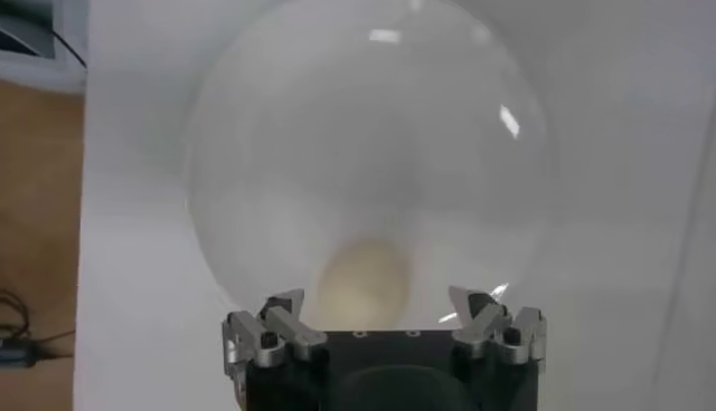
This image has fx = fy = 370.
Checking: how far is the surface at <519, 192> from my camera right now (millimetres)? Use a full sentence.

From the viewpoint of this photo, the surface at <519, 192> is 350 mm away.

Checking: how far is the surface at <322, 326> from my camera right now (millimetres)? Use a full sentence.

From the viewpoint of this photo, the surface at <322, 326> is 337 mm away.

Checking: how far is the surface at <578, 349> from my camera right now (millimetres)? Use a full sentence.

From the viewpoint of this photo, the surface at <578, 349> is 392 mm away.

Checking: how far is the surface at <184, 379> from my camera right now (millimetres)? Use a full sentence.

From the viewpoint of this photo, the surface at <184, 379> is 326 mm away.

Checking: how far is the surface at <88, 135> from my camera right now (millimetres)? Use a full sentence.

From the viewpoint of this photo, the surface at <88, 135> is 293 mm away.

